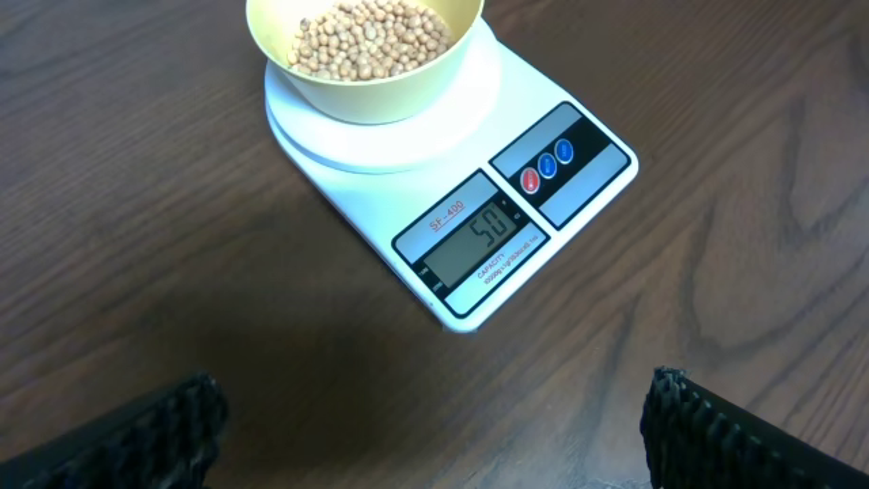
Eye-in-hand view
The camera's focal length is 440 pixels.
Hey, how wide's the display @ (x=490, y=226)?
1.9cm.
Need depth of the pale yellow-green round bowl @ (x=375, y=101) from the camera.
21.2cm.
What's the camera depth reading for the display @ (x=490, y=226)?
23.6cm.
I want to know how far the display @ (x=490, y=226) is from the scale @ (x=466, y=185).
2.7cm.
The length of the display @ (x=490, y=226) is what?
5.0cm.
